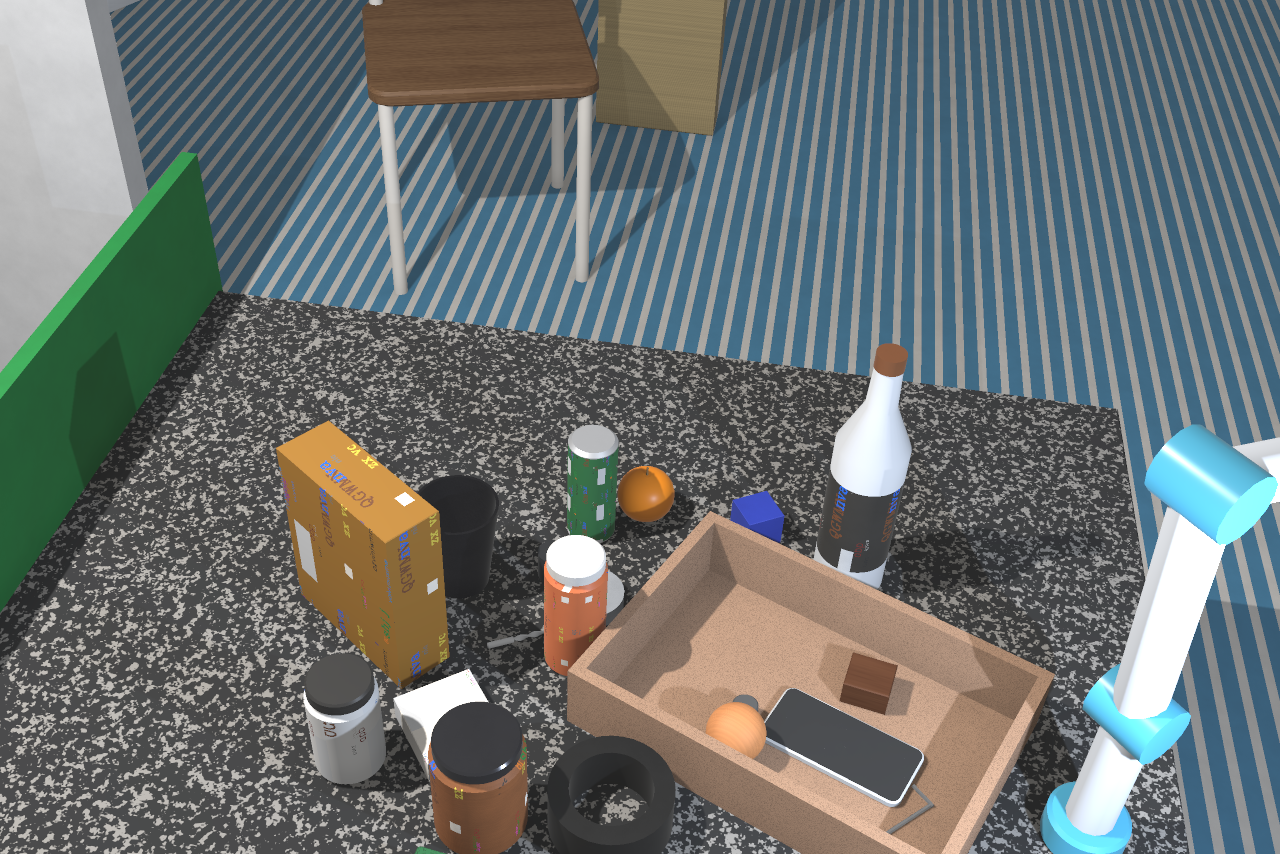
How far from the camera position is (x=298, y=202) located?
3.126 m

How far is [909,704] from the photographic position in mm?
1367

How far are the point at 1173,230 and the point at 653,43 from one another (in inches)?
50.66

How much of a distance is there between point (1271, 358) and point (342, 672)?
2272mm

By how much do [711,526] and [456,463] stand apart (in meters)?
0.336

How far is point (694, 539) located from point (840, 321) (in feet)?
5.013

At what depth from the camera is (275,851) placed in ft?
3.998

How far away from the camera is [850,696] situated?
1.355 m

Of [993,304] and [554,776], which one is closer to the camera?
[554,776]

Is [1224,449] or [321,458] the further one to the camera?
[321,458]

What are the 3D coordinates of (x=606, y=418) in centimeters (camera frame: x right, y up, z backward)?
(-4.1, 1.0, -167.9)

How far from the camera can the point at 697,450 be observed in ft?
5.388

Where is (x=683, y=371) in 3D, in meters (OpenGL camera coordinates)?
(0.055, 0.070, -1.754)

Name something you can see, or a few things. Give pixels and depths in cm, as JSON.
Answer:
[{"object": "jar", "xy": [478, 778], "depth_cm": 114.5}]

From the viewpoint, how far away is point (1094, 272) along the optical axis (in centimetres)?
305.1

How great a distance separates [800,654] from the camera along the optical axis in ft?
4.624

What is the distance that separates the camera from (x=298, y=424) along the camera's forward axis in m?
1.647

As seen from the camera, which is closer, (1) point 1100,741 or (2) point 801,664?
(1) point 1100,741
